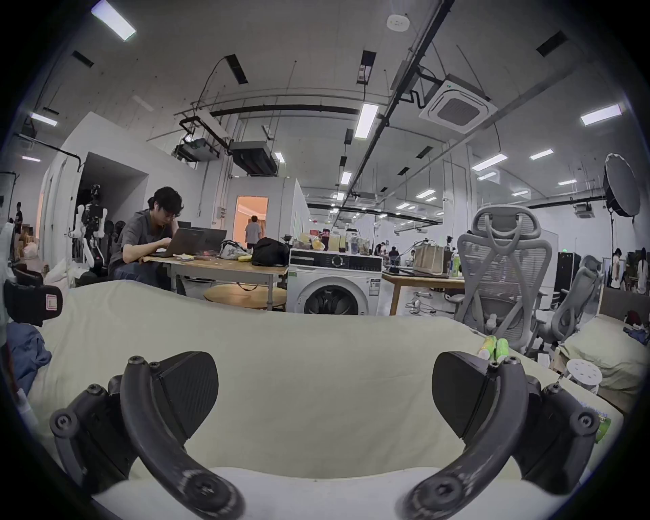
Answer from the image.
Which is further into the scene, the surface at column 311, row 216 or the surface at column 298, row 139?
the surface at column 311, row 216

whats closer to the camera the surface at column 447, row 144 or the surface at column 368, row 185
the surface at column 447, row 144

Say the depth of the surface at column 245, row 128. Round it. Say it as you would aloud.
seventeen feet

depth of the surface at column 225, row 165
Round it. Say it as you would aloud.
seventeen feet

